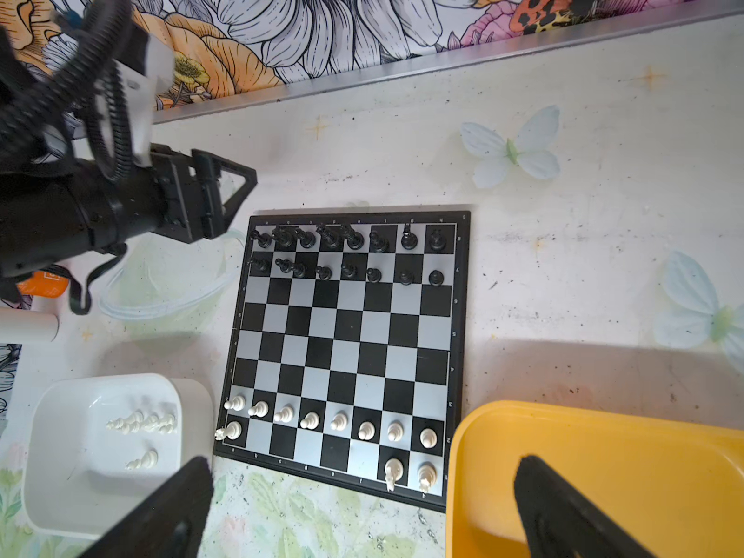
What forward advance puts the fingertips level with the yellow tray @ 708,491, in centimetres? Answer in JSON.
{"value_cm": 9.7}
Where's the yellow tray relative to the claw, left or right? Answer in JSON.
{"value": "right"}
Which direction, left or right, aligns the end effector with the board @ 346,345? Answer in JSON.
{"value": "left"}
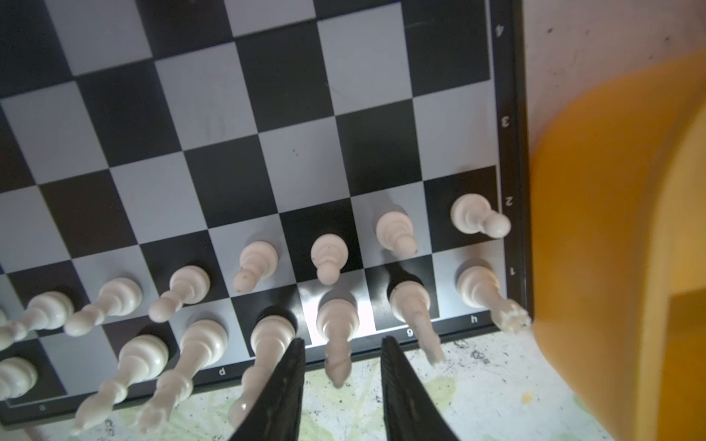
What forward advance puts the fingertips level with the board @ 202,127, in centimetres? Answer in JSON.
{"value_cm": 4.3}
Where's the board relative to the claw, left or right? Answer in JSON.
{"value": "left"}
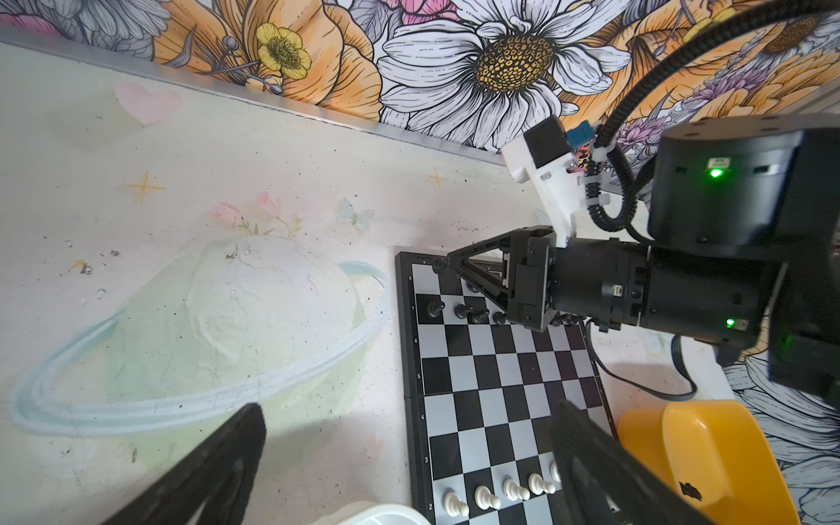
What forward advance puts the fingertips level with the board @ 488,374, in centimetres? Answer in JSON.
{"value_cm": 17.1}
Where's the end white pawn @ 456,507 relative to the claw, left or right? Answer in JSON.
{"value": "right"}
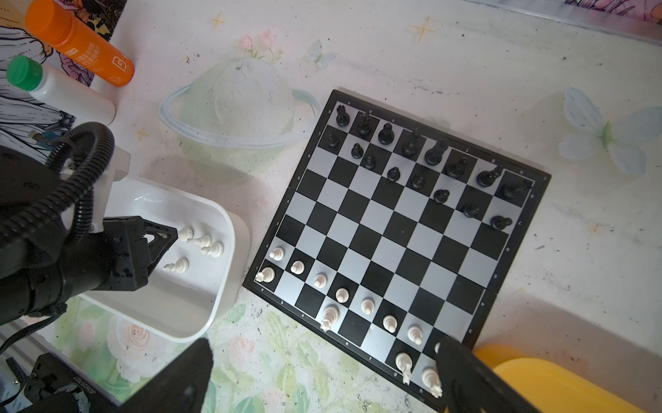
What forward advance puts the fingertips level with the board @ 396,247, in centimetres? Answer in JSON.
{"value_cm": 17.9}
Where's the board relative to the claw, left or right? Answer in JSON.
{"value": "right"}
